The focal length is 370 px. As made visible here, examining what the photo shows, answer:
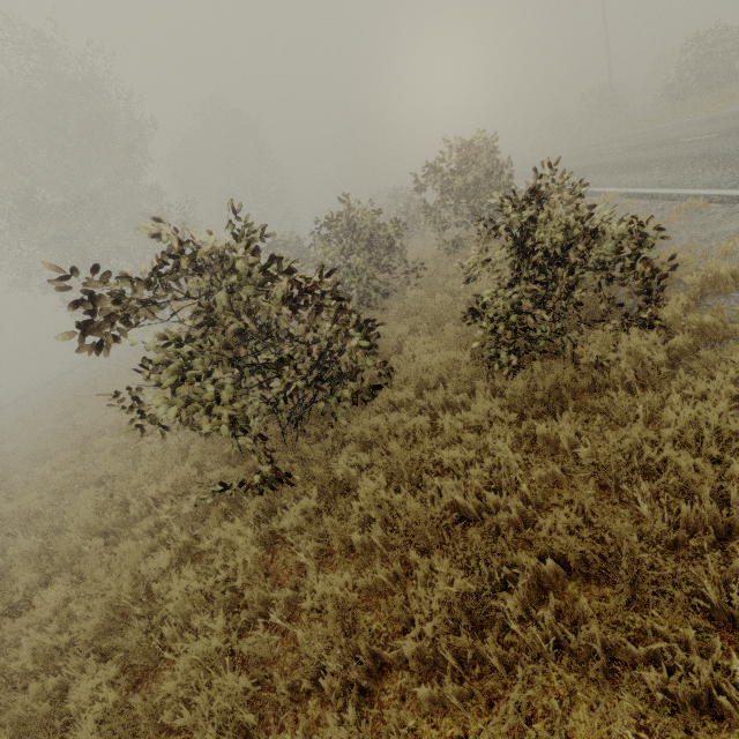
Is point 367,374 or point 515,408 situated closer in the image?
point 515,408

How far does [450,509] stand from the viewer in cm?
384

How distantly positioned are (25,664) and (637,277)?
27.4ft

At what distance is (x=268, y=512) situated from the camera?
5141mm

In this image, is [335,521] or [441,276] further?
[441,276]

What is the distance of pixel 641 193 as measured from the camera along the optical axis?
33.8 feet

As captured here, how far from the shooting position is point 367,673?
9.29 ft

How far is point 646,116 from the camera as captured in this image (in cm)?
2530

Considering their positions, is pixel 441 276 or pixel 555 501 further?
pixel 441 276

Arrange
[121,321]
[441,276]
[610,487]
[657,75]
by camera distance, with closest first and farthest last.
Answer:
[610,487] < [121,321] < [441,276] < [657,75]

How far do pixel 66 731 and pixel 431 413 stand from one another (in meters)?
5.26

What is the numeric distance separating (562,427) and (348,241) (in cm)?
929

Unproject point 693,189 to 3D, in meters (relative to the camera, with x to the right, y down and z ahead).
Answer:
(7.59, -4.21, 8.66)

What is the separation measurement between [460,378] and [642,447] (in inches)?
97.7

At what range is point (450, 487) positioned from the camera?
379 centimetres

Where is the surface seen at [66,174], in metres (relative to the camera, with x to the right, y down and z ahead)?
(-18.91, -12.14, 23.05)

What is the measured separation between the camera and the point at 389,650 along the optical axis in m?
3.06

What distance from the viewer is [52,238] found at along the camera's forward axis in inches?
753

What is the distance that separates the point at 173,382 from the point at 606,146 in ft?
83.8

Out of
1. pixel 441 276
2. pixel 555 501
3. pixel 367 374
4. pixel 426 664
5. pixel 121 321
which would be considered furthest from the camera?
pixel 441 276

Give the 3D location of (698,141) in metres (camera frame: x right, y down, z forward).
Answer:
(10.84, -7.52, 12.19)

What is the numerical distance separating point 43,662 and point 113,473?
456 centimetres
